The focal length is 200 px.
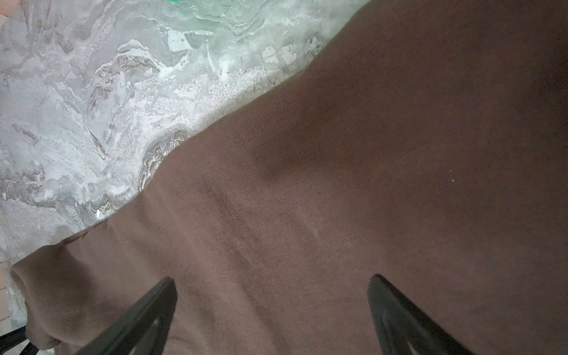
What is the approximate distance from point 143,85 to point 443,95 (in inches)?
10.97

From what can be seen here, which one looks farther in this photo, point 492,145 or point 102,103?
point 102,103

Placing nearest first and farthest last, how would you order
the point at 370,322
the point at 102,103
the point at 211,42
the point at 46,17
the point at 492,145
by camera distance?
the point at 492,145 → the point at 370,322 → the point at 211,42 → the point at 102,103 → the point at 46,17

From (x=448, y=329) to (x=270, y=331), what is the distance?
120 mm

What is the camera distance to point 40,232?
38.0 centimetres

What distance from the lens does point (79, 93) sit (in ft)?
0.950

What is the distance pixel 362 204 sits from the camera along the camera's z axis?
141 millimetres

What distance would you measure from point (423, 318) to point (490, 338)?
10.5 centimetres

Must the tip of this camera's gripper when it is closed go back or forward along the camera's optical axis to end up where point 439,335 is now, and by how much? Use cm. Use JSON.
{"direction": "back", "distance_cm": 3.4}

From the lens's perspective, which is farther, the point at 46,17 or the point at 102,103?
the point at 46,17

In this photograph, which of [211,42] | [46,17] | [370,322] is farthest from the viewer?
[46,17]

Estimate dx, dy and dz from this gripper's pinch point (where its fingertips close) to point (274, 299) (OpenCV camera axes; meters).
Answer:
(0.005, 0.043, 0.064)

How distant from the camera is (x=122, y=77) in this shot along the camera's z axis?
0.806 feet

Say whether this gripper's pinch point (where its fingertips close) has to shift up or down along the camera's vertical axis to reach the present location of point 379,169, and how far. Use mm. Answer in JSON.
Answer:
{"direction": "up", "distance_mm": 54}

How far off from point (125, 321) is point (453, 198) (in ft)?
0.565

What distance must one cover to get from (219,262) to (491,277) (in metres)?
0.181

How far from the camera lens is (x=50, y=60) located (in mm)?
320

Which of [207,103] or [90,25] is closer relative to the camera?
[207,103]

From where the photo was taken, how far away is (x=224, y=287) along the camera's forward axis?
0.172 meters

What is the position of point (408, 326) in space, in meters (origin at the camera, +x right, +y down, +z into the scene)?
(0.048, 0.049, 0.069)

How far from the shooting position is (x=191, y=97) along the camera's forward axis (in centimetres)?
20.2

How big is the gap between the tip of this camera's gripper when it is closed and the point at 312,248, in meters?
0.066

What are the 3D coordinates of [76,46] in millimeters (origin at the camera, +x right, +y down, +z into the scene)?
(-278, -172, 285)

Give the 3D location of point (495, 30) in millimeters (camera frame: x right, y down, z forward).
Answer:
(124, -74, 109)

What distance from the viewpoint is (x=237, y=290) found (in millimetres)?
167

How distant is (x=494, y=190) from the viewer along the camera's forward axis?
0.371 feet

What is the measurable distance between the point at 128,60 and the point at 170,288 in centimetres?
26.2
